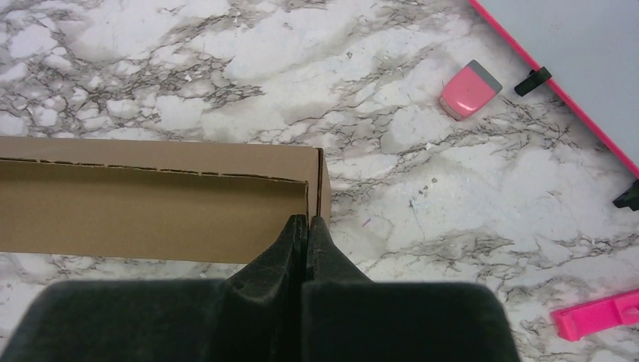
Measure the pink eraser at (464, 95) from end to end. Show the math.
True size ≈ 5.6 cm
Edges: (447, 113), (488, 72)
Size in the image = √((488 − 447)² + (113 − 72)²) = 58 px
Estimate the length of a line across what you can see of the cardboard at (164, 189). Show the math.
True size ≈ 6.2 cm
Edges: (162, 258), (166, 142)
Size in the image = √((166 − 162)² + (258 − 142)²) = 116 px
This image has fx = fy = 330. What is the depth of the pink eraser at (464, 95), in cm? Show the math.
Distance = focal length × true size / size in the image = 330 × 5.6 / 58 = 31.9 cm
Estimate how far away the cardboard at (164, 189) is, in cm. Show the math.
Distance = focal length × true size / size in the image = 330 × 6.2 / 116 = 17.6 cm
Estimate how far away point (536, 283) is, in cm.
32.8
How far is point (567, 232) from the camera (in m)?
0.331
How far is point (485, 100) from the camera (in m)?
0.329
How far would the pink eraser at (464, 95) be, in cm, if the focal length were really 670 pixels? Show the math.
Distance = focal length × true size / size in the image = 670 × 5.6 / 58 = 64.7 cm
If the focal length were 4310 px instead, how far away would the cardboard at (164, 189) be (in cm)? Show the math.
Distance = focal length × true size / size in the image = 4310 × 6.2 / 116 = 230.4 cm
